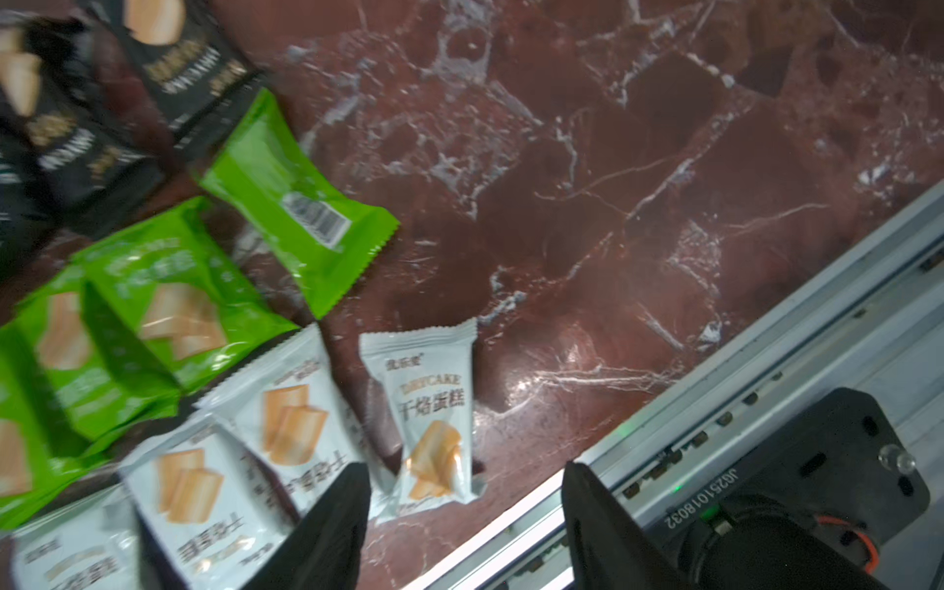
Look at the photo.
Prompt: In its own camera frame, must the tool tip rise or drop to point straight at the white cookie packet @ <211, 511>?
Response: To be aimed dead at the white cookie packet @ <211, 511>, I should move in my camera view down.

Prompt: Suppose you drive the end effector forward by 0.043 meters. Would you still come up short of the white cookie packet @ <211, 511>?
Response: no

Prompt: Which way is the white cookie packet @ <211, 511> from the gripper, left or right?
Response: For alignment with the white cookie packet @ <211, 511>, the direction of travel is left.

